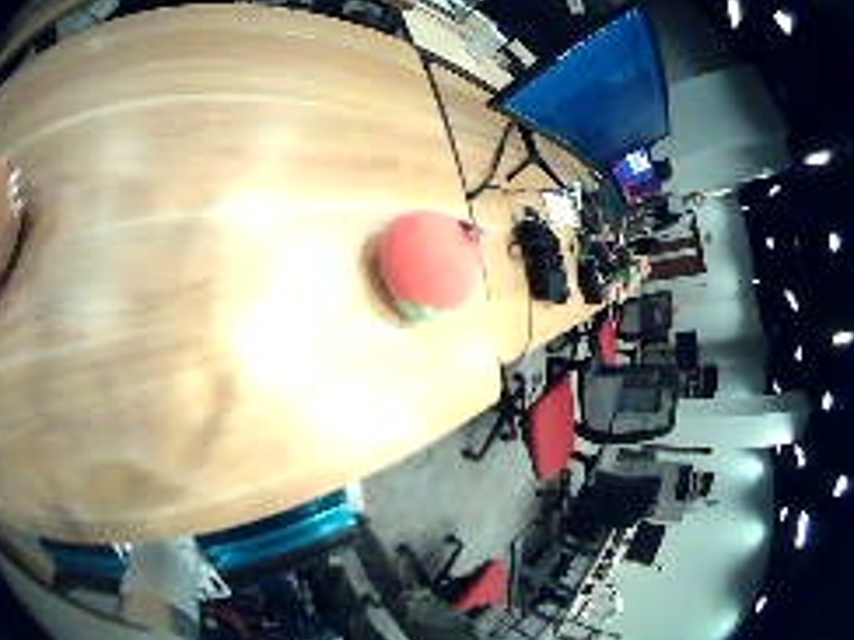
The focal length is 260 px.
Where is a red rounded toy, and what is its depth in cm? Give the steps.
Location: (428, 260)
Edges: (416, 211), (441, 309)
Size in pixels = √((441 − 416)² + (309 − 211)²) = 101 px
Real size ≈ 10.7 cm
Depth = focal length × real size ÷ size in pixels = 260 × 10.7 ÷ 101 = 27.5 cm
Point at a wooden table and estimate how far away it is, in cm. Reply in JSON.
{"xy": [197, 295], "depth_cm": 21.1}
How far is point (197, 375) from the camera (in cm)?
20.2
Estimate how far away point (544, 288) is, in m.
0.56
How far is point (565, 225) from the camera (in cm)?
78.5
